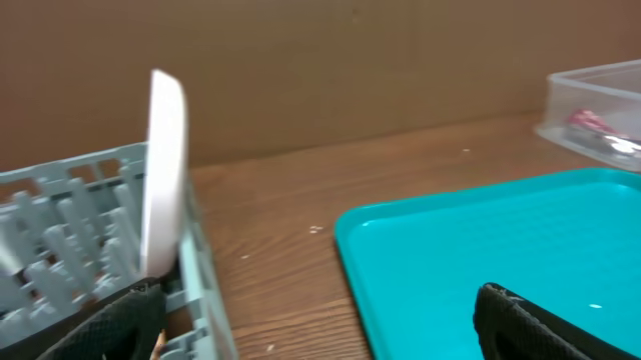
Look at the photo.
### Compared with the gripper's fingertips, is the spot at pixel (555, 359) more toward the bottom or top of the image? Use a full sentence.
The spot at pixel (555, 359) is closer to the bottom edge than the gripper's fingertips.

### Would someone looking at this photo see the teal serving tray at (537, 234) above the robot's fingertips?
Yes.

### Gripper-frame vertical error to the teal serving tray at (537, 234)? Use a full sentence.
In gripper coordinates, the vertical correction needed to align with the teal serving tray at (537, 234) is 140 mm down.

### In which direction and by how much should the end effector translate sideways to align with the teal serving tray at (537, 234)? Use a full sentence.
The horizontal offset in the image from the tool tip to the teal serving tray is 241 mm right.

